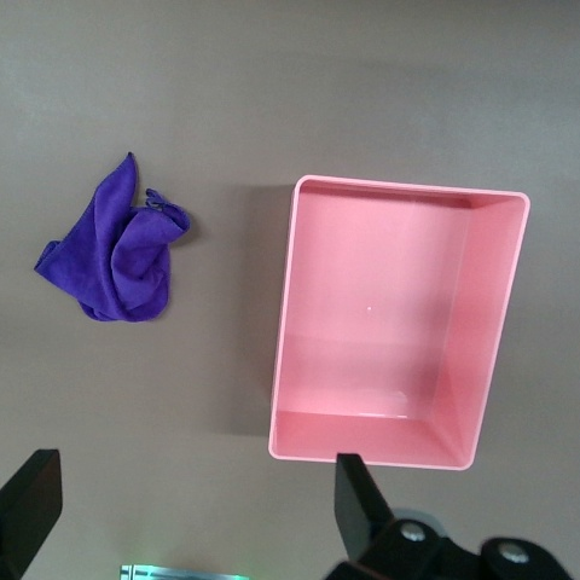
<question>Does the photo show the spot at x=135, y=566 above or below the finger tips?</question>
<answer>Below</answer>
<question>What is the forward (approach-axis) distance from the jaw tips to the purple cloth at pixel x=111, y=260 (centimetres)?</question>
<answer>About 38.4 cm</answer>
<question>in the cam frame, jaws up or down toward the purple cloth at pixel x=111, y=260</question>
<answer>Up</answer>
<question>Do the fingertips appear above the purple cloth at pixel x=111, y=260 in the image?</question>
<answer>No</answer>
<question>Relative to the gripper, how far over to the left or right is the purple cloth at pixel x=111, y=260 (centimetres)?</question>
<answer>Left by 12.6 cm</answer>
